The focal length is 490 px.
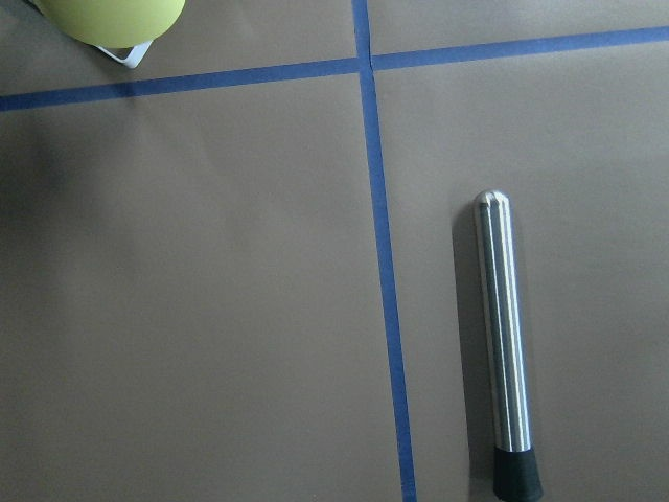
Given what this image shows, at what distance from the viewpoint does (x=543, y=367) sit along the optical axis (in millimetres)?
342

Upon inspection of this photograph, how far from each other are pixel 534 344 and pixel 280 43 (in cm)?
26.9

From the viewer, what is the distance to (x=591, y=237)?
1.101ft

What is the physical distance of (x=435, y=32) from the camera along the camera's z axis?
12.73 inches

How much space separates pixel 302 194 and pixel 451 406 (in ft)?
0.593

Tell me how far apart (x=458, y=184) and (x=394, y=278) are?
0.077 m

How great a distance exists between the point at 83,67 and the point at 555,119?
31.7cm

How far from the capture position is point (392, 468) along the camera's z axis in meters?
0.344

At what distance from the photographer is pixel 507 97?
327mm

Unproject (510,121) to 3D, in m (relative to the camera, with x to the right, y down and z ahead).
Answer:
(0.119, -0.089, 0.329)

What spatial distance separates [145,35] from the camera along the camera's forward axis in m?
0.240

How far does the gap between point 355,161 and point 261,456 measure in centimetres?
21.5

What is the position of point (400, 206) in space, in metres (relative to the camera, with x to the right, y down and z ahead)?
(0.045, -0.032, 0.331)

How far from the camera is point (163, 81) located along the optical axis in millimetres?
322

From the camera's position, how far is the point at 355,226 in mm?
332

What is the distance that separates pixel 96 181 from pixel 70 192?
0.019 meters

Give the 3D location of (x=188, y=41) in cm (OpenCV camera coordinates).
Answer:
(-9.6, -14.0, 32.0)

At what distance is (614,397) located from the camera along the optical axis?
34.4 cm
